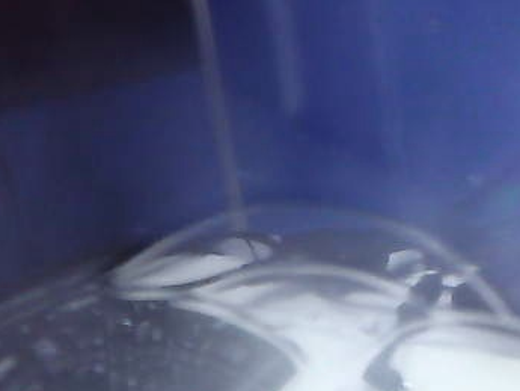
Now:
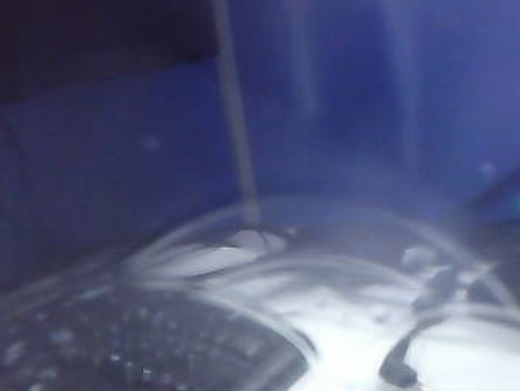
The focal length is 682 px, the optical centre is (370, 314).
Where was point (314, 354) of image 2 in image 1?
[302, 360]
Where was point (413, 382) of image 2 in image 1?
[400, 387]
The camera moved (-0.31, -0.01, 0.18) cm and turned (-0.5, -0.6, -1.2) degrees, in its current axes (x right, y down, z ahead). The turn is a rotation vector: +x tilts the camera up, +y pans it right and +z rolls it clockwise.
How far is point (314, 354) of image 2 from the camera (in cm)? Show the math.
Match in image 1: (302, 360)
Lens distortion: small
Without the rotation = (302, 360) rotated by (0.5, 0.6, 1.2) degrees = (308, 353)
Shift in x = 308 - 314 = -6 px, too small to triangulate
Depth ≈ 34.2 cm
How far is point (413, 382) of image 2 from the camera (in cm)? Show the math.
Match in image 1: (400, 387)
Lens distortion: small
Without the rotation = (400, 387) rotated by (0.5, 0.6, 1.2) degrees = (406, 382)
Shift in x = 406 - 413 = -7 px, too small to triangulate
Depth ≈ 31.2 cm
